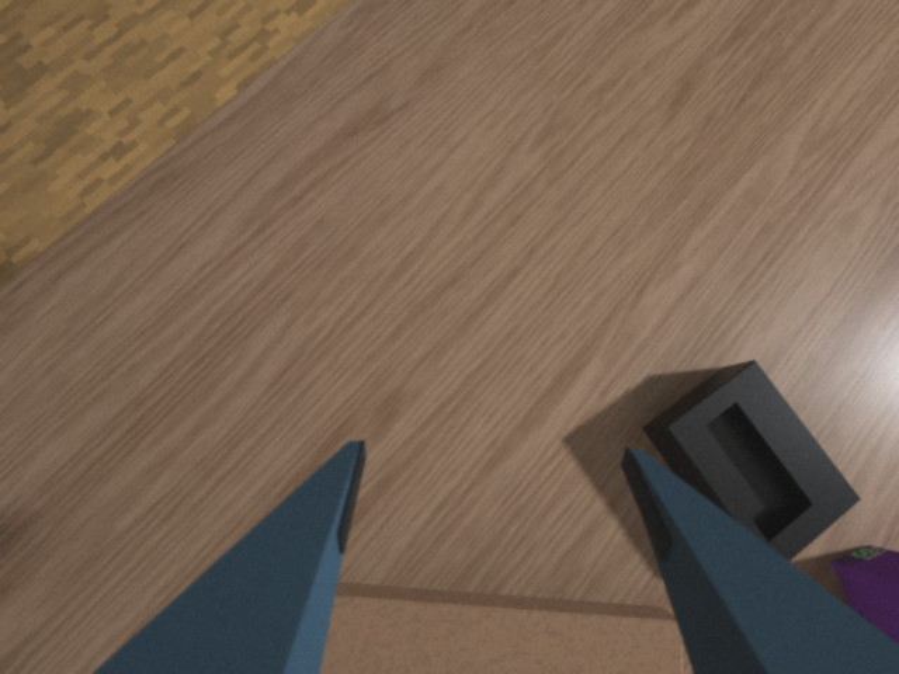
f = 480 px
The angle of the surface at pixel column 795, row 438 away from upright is 90 deg.
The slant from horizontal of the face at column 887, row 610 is 90 deg.
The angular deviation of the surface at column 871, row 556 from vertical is 0 deg.
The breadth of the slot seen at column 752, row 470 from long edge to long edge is 2 centimeters.
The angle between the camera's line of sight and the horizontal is 77 deg.
